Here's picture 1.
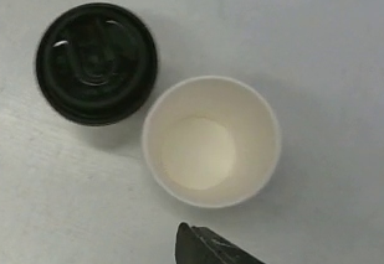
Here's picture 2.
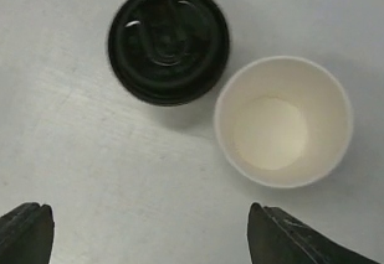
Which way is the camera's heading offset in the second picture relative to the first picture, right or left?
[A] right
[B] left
B
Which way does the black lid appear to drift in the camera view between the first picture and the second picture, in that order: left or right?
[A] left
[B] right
B
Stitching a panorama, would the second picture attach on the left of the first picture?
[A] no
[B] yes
B
